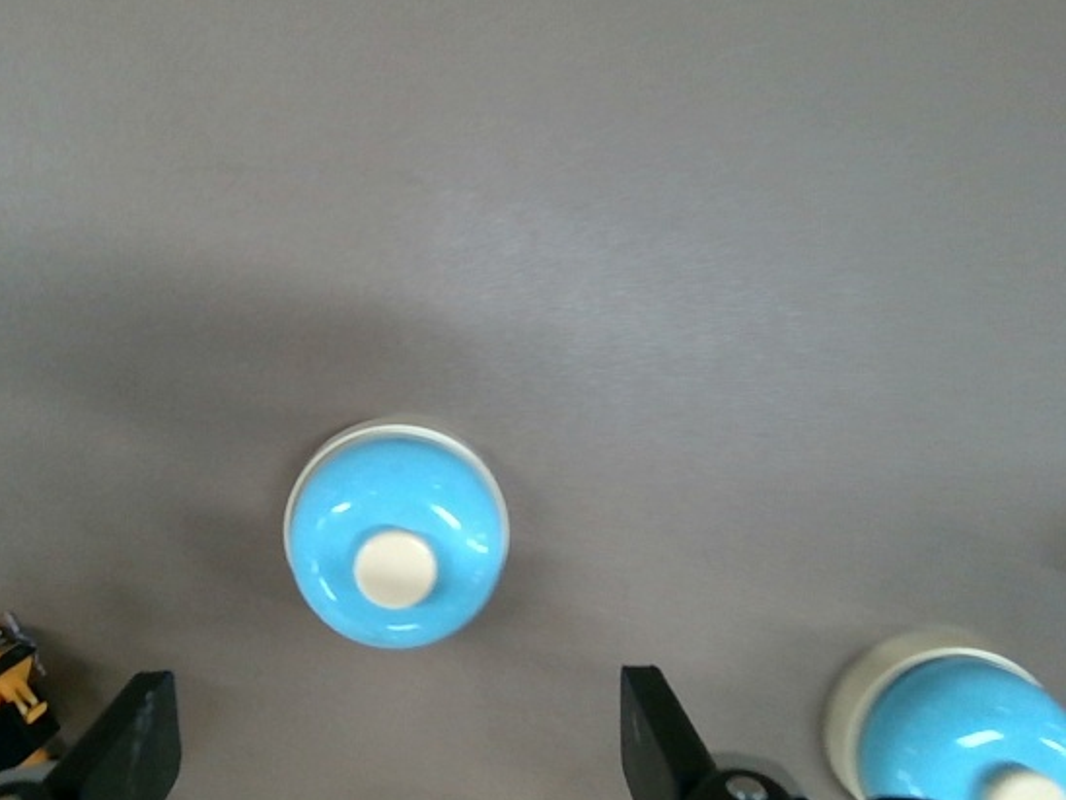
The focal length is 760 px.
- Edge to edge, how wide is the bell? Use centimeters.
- It measures about 6.0 centimetres.
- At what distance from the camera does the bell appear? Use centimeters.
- Approximately 18.8 centimetres.
